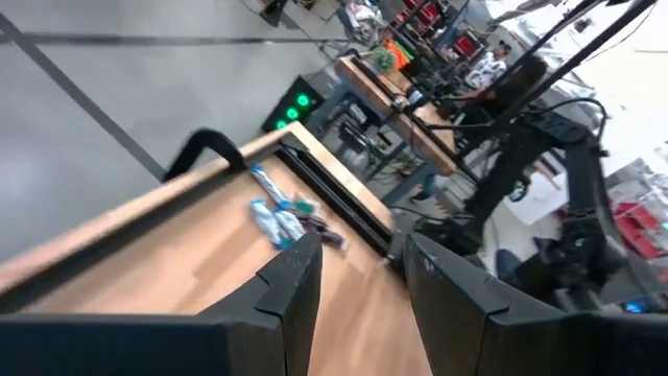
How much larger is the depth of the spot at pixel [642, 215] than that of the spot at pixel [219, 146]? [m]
3.83m
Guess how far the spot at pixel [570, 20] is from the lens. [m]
2.09m
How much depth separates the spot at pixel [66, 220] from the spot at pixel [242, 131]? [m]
1.09m
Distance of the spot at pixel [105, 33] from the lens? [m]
2.01m
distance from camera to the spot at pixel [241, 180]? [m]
0.57m
